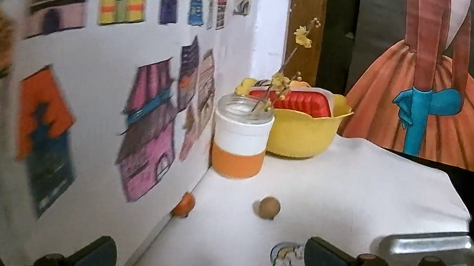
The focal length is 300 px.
The orange-and-white jar wider than 5.1 inches? Yes or no?

no

Where is the pink house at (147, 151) relative to the orange-and-white jar in the image, left or right?

left

The orange-and-white jar is the target. Does the pink house need to go farther from the camera or closer to it to reach it? Answer with one word.

farther

Consider the small orange-brown fruit at (182, 210). Is the small brown fruit at (270, 207) to its right or its left in the image?

right

To end up at the pink house, does the small brown fruit at (270, 207) have to move farther from the camera or closer to it?

closer

If the small orange-brown fruit at (182, 210) were slid to the orange-and-white jar, which way would it move in the image, down or up?

up

To get the small orange-brown fruit at (182, 210) to the pink house, which way does it have to go in the frame: down or up?

up

